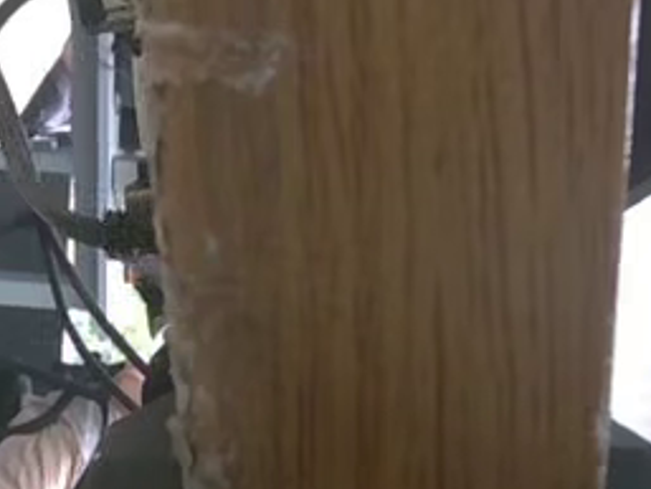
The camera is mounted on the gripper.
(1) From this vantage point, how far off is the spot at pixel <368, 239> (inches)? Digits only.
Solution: 2.4
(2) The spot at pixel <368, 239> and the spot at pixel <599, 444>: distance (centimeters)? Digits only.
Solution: 2.0
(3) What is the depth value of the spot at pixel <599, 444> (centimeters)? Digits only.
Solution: 6.3
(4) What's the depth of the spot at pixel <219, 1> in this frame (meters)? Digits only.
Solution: 0.060
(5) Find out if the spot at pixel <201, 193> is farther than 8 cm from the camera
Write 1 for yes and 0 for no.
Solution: 0
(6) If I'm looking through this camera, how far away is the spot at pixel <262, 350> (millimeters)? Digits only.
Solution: 61
